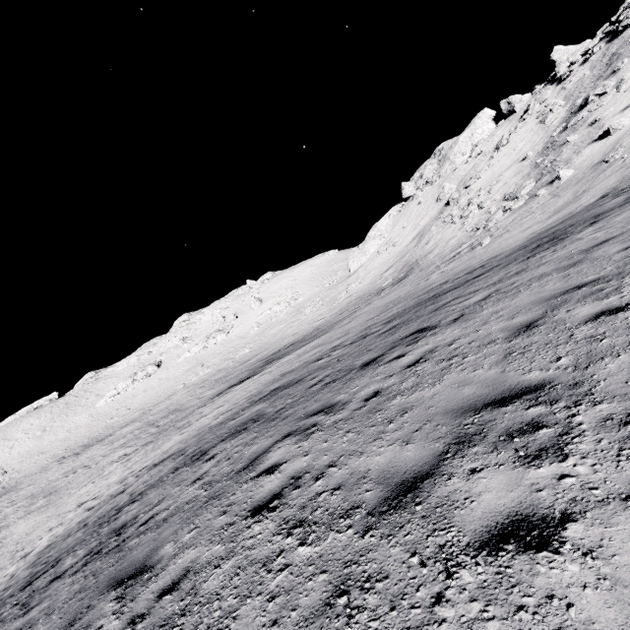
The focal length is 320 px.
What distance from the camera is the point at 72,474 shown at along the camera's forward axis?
32062mm

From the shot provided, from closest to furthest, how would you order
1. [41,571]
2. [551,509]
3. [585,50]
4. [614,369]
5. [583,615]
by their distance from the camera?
[583,615] < [551,509] < [614,369] < [41,571] < [585,50]

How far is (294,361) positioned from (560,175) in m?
24.1

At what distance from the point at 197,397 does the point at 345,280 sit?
3296 centimetres

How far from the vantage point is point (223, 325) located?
6988 cm

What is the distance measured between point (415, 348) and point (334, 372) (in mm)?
3227

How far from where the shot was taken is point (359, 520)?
3139mm

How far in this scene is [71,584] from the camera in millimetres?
6156

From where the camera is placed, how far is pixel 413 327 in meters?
10.5

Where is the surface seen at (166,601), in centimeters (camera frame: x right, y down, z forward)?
(-168, 326, 357)

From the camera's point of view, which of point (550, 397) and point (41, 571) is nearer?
point (550, 397)

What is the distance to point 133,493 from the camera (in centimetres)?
1131

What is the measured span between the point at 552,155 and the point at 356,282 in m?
28.7

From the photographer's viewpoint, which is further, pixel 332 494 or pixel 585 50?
pixel 585 50

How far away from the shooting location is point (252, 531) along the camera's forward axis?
398cm

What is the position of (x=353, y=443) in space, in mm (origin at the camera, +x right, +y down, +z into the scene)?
(586, 1936, 4746)

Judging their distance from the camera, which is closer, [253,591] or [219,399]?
[253,591]

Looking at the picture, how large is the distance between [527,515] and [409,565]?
3.08 feet

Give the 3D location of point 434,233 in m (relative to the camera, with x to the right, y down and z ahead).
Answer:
(14.91, -10.13, 39.28)

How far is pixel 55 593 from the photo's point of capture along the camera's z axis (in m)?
6.25

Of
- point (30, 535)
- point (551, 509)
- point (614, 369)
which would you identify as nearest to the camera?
point (551, 509)

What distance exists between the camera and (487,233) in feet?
86.4

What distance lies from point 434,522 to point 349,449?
2071mm
